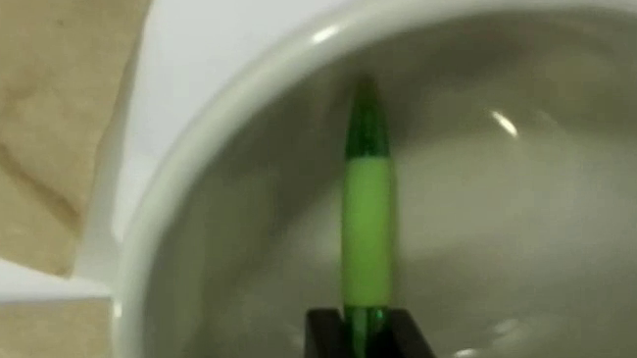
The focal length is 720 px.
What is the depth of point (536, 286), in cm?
18.7
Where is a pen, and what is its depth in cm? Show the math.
Pixel: (367, 229)
Opposite edges: (368, 78), (368, 347)
Span in pixels = 347 - 78 = 269 px
Physical span ~ 5.9 cm
Depth = focal length * physical span / span in pixels = 720 * 5.9 / 269 = 15.8 cm
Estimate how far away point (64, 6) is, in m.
0.15
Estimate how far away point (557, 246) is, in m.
0.18
